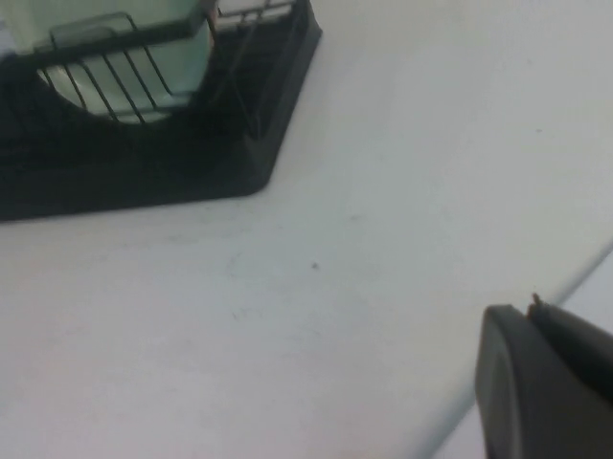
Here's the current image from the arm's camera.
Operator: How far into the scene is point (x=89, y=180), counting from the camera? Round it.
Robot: 0.47 meters.
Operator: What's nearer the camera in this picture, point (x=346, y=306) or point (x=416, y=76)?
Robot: Point (x=346, y=306).
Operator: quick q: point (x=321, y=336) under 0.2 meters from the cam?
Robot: No.
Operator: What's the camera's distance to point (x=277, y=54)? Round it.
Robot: 0.54 meters.
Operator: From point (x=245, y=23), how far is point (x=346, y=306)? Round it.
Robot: 0.44 meters.
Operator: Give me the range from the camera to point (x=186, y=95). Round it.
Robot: 0.51 meters.
